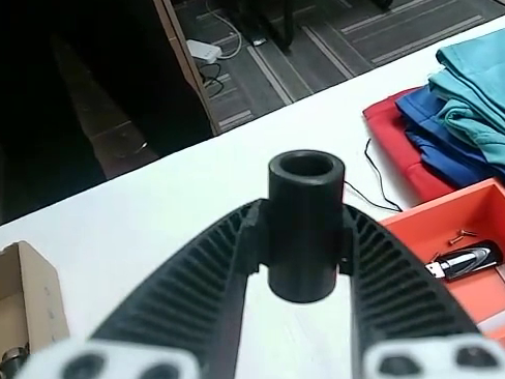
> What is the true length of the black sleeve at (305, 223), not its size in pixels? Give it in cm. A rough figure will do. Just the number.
4
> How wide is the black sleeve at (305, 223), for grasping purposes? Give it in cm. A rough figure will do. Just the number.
2
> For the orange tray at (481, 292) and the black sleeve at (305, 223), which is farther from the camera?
orange tray
